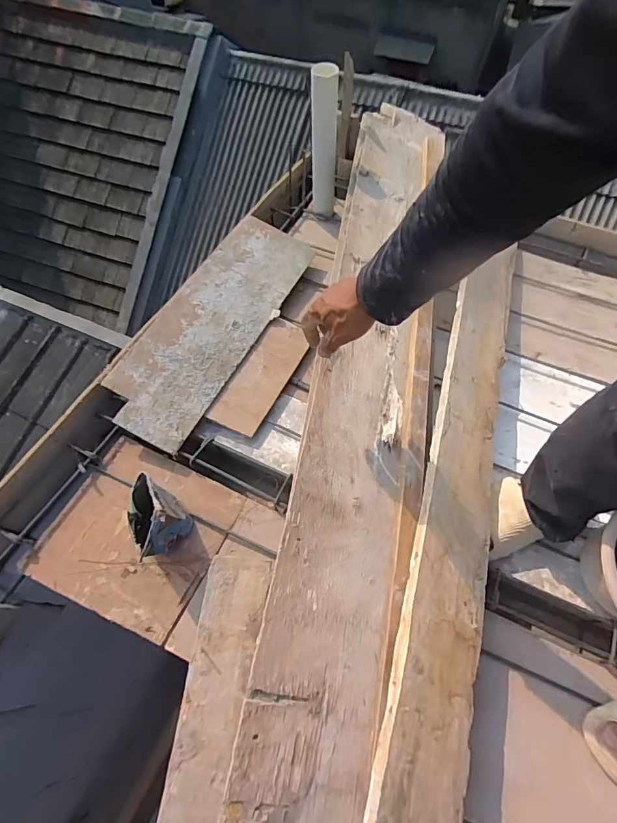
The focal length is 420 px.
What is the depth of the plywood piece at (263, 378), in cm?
95.8
